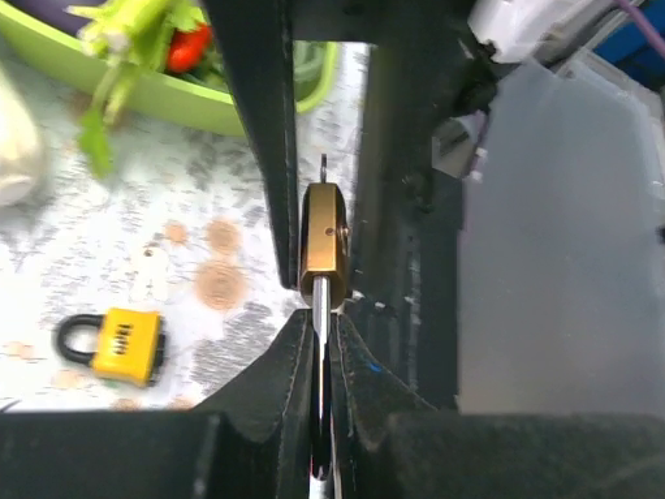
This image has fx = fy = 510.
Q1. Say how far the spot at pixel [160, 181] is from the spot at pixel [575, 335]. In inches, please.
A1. 18.9 in

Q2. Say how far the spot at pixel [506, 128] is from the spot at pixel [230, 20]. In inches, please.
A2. 24.7 in

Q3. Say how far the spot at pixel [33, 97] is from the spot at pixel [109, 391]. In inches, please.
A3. 9.1 in

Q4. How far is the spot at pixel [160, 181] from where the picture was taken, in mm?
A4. 410 mm

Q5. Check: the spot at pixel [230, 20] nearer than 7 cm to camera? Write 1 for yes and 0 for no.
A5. 0

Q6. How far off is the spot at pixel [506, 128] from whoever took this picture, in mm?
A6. 670 mm

